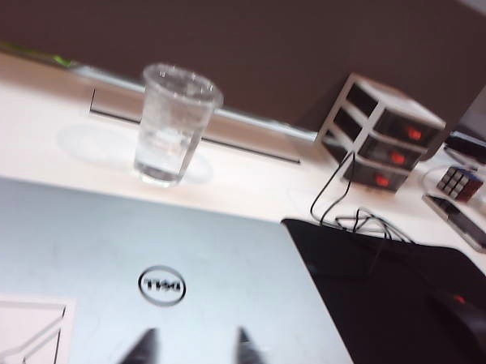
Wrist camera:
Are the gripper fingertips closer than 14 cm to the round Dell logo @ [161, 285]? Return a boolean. false
